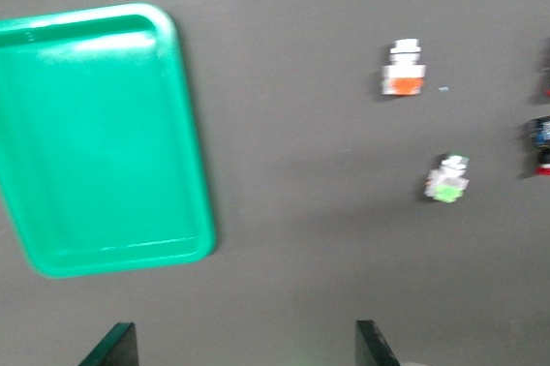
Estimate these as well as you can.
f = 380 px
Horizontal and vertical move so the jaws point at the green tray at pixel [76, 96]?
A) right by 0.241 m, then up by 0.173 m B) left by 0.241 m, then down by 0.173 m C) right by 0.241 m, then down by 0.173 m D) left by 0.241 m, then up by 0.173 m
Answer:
D
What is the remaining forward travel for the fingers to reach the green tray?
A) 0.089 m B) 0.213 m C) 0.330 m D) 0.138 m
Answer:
C
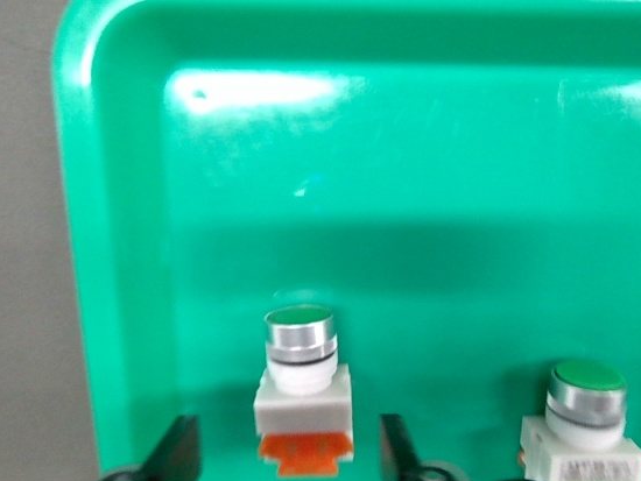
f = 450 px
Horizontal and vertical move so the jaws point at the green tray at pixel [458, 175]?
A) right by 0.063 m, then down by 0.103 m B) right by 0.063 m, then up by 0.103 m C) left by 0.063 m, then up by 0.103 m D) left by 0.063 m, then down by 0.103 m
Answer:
B
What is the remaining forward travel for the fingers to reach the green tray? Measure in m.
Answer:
0.016 m
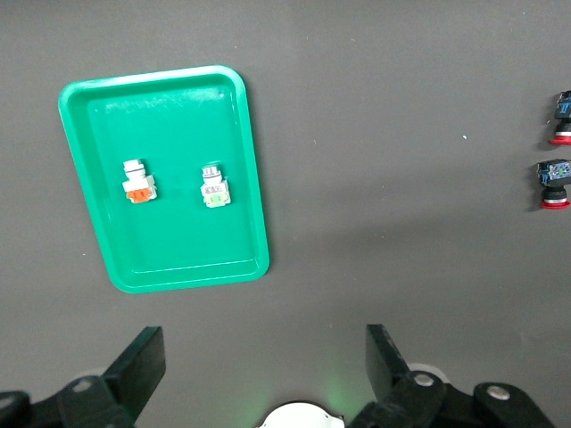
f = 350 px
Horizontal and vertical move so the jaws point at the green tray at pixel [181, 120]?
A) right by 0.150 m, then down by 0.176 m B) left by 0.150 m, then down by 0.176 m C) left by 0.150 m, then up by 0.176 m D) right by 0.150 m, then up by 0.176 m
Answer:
C
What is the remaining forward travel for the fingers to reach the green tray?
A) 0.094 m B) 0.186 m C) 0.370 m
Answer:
C
